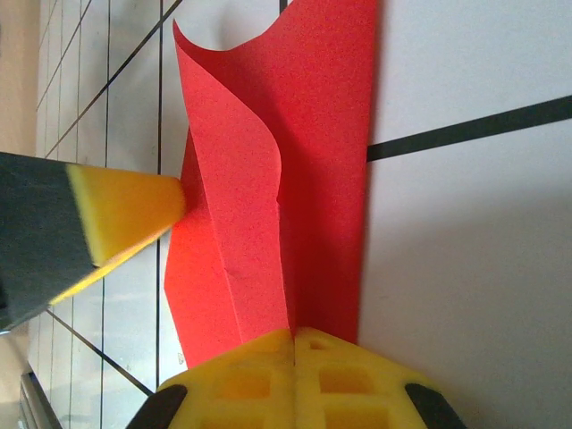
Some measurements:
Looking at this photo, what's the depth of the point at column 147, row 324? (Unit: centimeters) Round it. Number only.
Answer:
19
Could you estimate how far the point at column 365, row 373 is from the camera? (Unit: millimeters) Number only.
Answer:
69
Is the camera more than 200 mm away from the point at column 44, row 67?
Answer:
yes
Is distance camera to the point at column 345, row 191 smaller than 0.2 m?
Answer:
yes
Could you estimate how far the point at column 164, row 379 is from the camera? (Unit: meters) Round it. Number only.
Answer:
0.17
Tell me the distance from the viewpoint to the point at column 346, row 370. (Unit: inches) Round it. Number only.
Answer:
3
